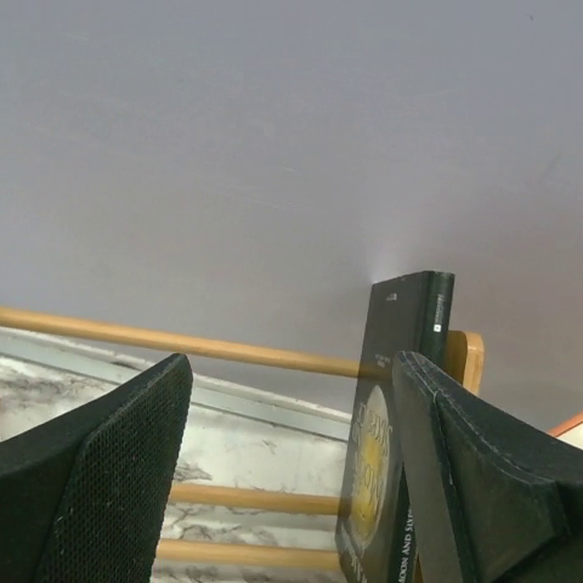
Operator: State whether the black book at <409, 298> appears left or right of the gripper.
Robot: Right
Operator: Tell me the along-axis distance from the gripper's tips to the black book at <409, 298>.
Robot: Roughly 12.8 centimeters
